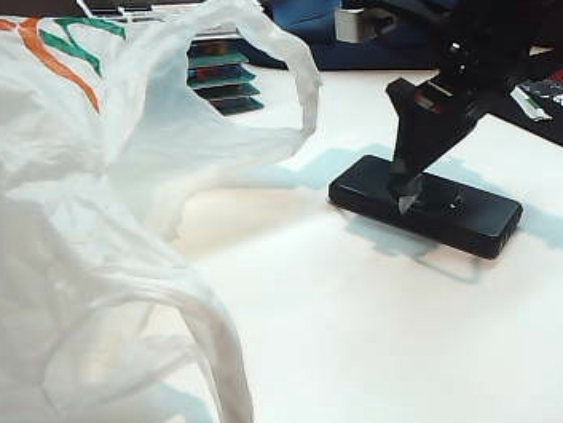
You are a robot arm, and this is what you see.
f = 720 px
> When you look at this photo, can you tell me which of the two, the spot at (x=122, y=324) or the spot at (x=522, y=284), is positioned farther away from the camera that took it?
The spot at (x=522, y=284) lies farther out.
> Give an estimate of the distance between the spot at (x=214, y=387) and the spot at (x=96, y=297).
Estimated: 5.9 centimetres.
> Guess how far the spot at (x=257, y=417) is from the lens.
Estimated at 38.1 centimetres.
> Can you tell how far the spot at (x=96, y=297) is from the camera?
It's about 28.4 centimetres away.
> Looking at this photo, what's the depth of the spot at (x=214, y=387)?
It's roughly 29.3 centimetres from the lens.
